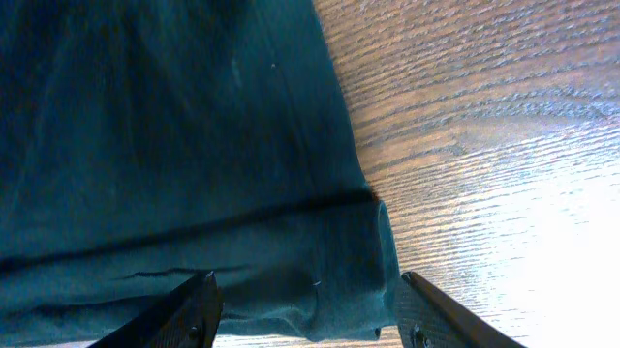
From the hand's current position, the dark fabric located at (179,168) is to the left.
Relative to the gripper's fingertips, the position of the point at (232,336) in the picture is lower.
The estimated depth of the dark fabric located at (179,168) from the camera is 6 in.
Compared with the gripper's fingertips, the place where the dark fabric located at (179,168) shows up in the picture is higher.
